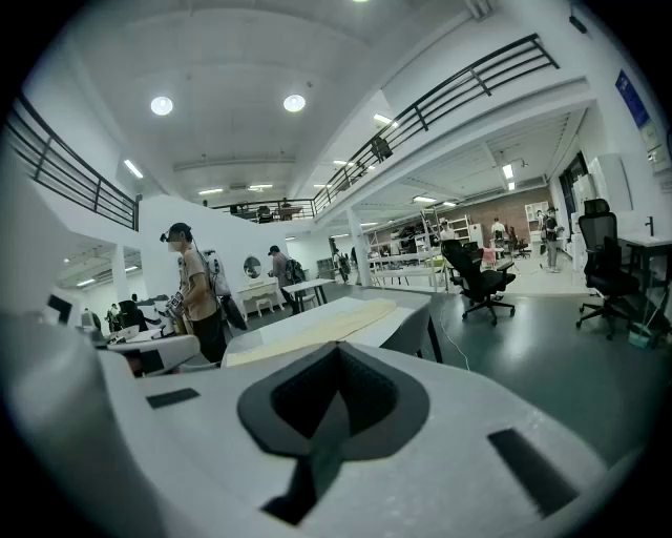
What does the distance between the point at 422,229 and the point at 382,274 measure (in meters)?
1.668

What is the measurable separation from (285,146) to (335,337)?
7335 mm

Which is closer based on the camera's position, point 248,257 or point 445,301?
point 445,301

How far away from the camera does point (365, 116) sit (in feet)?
13.703

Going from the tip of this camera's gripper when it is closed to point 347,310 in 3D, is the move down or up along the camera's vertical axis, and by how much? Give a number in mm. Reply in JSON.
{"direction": "down", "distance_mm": 253}

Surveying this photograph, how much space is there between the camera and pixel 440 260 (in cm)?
328.6

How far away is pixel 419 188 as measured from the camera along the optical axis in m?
3.746

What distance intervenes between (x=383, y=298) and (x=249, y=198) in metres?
9.593

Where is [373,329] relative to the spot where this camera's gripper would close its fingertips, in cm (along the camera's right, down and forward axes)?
(17.0, 26.0, 59.3)

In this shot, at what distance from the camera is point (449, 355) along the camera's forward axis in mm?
1180

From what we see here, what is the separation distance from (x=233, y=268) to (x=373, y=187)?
3.959m

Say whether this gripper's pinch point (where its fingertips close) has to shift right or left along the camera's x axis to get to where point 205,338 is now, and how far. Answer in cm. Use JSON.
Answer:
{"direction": "left", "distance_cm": 114.2}

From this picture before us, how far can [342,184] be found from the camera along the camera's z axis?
502.4cm

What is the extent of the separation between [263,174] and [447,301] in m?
8.752

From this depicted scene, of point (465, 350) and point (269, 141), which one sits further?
point (269, 141)

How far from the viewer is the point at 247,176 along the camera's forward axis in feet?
21.343

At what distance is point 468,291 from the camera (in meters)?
1.566

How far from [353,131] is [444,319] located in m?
6.447

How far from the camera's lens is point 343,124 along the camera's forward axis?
3854mm

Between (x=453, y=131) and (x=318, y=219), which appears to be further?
(x=318, y=219)

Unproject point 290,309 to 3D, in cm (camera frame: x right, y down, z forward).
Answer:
(-120.8, 118.3, 380.7)

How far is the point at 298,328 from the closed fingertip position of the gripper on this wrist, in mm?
889

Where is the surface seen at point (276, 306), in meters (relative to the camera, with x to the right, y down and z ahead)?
(-1.704, 1.213, 4.132)

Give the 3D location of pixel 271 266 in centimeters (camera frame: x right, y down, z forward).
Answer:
(-183.6, 10.8, 415.3)

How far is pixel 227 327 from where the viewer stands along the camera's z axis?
120.31 inches

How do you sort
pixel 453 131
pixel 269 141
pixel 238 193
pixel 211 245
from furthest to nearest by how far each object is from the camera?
pixel 238 193
pixel 269 141
pixel 211 245
pixel 453 131

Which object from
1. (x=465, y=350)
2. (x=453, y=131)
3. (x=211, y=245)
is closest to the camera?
(x=465, y=350)
